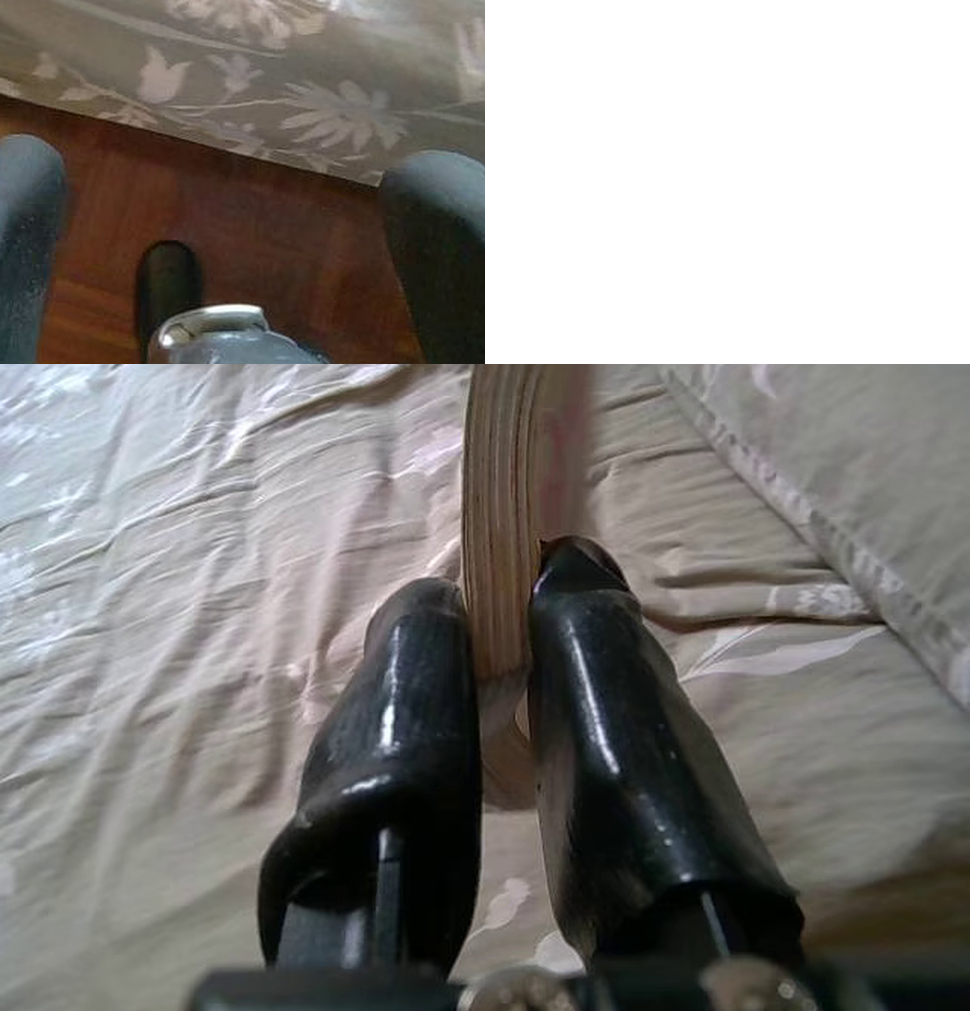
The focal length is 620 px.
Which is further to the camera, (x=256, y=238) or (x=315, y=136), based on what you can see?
(x=256, y=238)

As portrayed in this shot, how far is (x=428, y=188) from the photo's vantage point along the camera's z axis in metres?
0.094

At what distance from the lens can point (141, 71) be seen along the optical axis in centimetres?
34.4

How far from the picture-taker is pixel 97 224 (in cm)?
65.9

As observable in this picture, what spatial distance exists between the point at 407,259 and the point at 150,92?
0.289 metres

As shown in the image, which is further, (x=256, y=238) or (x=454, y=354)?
(x=256, y=238)

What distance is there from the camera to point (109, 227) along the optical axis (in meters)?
0.661

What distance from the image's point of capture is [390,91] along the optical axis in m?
0.323

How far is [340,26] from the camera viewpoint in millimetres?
291

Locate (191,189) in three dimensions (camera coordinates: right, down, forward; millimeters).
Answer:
(-59, 8, 669)

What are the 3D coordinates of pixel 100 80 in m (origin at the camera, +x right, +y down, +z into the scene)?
(-0.088, -0.062, 0.362)

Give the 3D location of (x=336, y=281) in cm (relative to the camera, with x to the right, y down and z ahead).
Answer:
(9.9, 10.8, 68.8)

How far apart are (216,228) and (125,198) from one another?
0.105 meters

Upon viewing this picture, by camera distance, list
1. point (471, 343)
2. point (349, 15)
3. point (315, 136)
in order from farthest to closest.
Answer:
point (315, 136)
point (349, 15)
point (471, 343)

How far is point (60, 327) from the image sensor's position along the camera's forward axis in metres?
0.656

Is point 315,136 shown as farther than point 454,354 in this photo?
Yes

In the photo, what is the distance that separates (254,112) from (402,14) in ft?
0.385

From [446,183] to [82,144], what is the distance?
604 mm

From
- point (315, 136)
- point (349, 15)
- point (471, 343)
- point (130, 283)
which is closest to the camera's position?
point (471, 343)

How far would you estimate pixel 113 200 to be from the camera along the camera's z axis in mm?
661

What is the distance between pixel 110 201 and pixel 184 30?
38.8 cm

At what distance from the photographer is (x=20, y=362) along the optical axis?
2.94 inches
